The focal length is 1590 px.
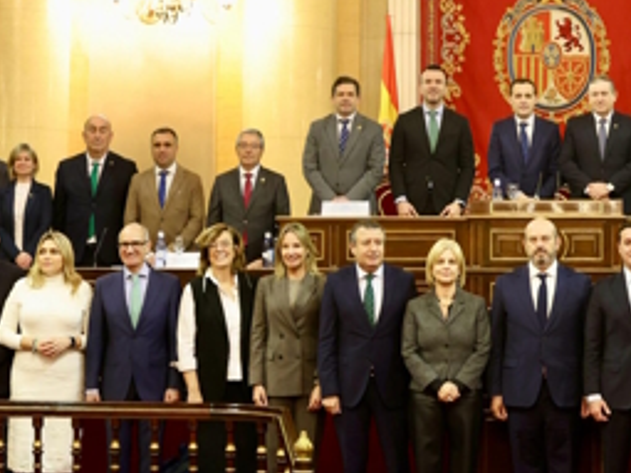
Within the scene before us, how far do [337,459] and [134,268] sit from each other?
3.96ft

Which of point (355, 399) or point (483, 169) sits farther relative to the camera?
point (483, 169)

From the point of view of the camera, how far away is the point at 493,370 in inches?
241

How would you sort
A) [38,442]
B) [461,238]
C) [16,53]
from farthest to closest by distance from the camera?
[16,53] → [461,238] → [38,442]

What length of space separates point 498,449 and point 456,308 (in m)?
0.67

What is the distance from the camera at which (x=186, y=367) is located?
20.9 feet

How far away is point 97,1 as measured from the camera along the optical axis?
429 inches

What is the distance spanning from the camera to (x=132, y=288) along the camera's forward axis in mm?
6433

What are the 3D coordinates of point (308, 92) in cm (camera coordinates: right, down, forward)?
(-4, -93, 1038)

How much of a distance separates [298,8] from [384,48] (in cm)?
62

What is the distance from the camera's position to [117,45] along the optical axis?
429 inches

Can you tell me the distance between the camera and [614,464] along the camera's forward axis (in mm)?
5899

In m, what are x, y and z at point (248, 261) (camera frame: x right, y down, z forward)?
(-0.31, 0.12, 7.69)

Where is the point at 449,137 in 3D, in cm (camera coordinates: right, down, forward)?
(64, -48, 764)

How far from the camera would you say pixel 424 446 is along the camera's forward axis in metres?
6.10

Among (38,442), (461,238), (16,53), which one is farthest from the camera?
(16,53)

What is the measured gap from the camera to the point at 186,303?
6413mm

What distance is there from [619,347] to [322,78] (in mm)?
4901

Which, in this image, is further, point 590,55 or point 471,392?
point 590,55

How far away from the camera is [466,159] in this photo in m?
7.67

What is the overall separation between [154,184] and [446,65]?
12.4ft

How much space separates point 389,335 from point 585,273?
2.69 ft

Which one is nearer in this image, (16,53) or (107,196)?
(107,196)
